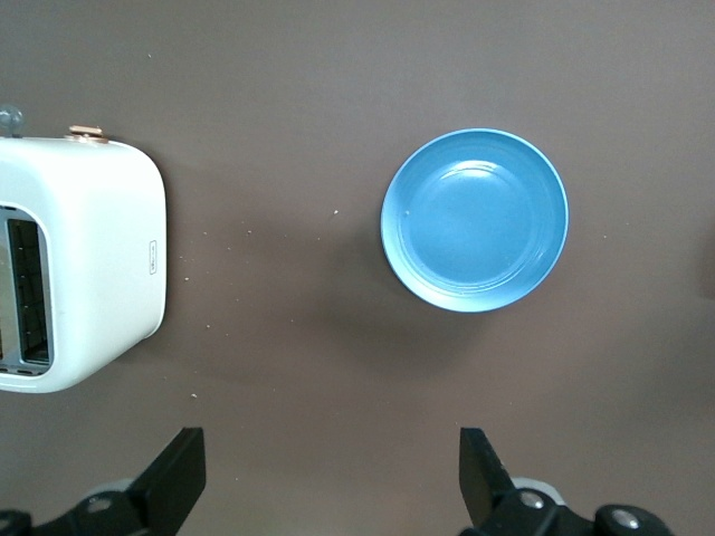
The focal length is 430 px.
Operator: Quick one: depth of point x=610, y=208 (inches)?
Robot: 18.7 in
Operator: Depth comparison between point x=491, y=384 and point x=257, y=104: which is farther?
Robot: Point x=491, y=384
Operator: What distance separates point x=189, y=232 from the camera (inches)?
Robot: 20.0 in
